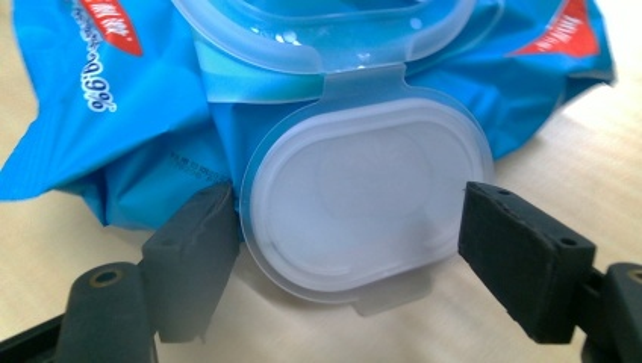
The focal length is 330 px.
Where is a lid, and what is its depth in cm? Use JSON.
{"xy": [291, 35], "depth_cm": 8.9}
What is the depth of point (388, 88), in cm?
9.2
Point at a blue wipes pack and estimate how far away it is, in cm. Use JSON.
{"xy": [344, 103], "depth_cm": 9.0}
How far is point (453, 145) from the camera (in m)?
0.100
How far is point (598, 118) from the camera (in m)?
0.166
